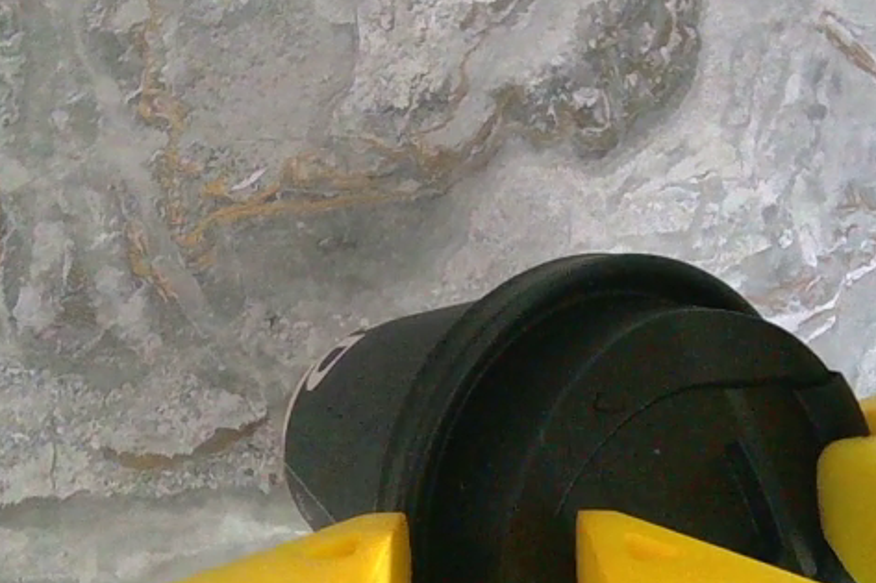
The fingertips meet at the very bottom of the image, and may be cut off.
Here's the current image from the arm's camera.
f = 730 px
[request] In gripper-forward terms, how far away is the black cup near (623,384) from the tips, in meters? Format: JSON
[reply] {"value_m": 0.015}
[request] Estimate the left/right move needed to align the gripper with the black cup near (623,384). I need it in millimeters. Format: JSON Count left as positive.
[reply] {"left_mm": -18}
